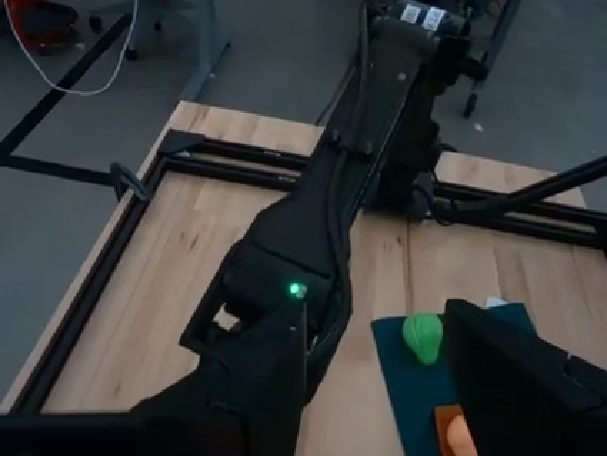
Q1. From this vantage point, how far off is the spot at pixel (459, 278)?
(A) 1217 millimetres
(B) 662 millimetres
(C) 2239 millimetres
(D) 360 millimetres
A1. (B)

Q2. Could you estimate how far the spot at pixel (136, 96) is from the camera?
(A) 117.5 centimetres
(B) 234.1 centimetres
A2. (B)

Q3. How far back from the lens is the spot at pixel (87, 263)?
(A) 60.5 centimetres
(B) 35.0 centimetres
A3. (A)

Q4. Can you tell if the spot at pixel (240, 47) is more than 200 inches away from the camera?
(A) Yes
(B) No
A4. (B)

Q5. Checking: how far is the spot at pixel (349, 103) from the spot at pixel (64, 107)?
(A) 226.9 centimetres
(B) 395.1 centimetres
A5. (A)

